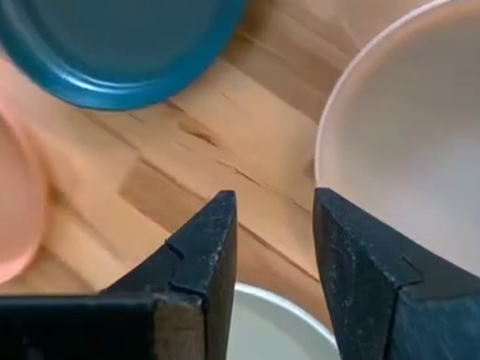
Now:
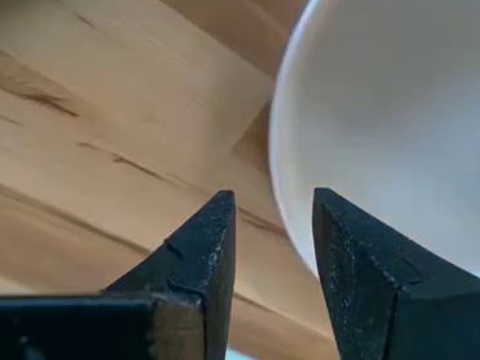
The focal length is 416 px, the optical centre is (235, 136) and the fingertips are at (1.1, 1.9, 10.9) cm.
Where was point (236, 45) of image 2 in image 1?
[305, 111]
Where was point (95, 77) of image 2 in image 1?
[228, 126]
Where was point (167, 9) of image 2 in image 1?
[268, 92]
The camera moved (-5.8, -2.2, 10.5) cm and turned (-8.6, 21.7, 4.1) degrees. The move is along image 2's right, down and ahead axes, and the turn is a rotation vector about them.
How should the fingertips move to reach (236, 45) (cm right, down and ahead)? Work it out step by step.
Match in image 1: (305, 111)
Lens distortion: small
With the camera's turn undone = (305, 111) rotated by (8.6, -21.7, -4.1) degrees = (141, 47)
Parallax in x = 141 - 236 = -95 px
Pixels from centre = 141 - 235 = -94 px
Depth = (focal length * move right - pixels from centre * move ahead) / parallax = (416 * (-5.8) - (-94) * 10.5) / (-95) = (-2412.8 - (-987)) / (-95) = -1425.8 / (-95) = 15.0 cm
Right of the camera = (x - centre x) * depth / focal length = (236 - 235) * 15.0 / 416 = 0.0 cm
Down from the camera = (y - centre y) * depth / focal length = (45 - 136) * 15.0 / 416 = -3.3 cm
From the fingertips = (right, down, depth) - fingertips = (0.0, -3.3, 15.0) - (1.1, 1.9, 10.9) = (-1.1, -5.2, 4.1) cm
If I closed now, would that point be between the fingertips? no
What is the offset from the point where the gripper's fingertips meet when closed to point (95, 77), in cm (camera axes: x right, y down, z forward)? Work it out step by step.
Match in image 1: (228, 126)
Lens distortion: small
With the camera's turn undone = (228, 126) rotated by (8.6, -21.7, -4.1) degrees = (56, 65)
Parallax in x = 56 - 95 = -39 px
Pixels from centre = 56 - 235 = -179 px
Depth = (focal length * move right - pixels from centre * move ahead) / parallax = (416 * (-5.8) - (-179) * 10.5) / (-39) = (-2412.8 - (-1879.5)) / (-39) = -533.3 / (-39) = 13.7 cm
Right of the camera = (x - centre x) * depth / focal length = (95 - 235) * 13.7 / 416 = -4.6 cm
Down from the camera = (y - centre y) * depth / focal length = (77 - 136) * 13.7 / 416 = -1.9 cm
From the fingertips = (right, down, depth) - fingertips = (-4.6, -1.9, 13.7) - (1.1, 1.9, 10.9) = (-5.7, -3.8, 2.8) cm
If I closed now, would that point be between the fingertips? no
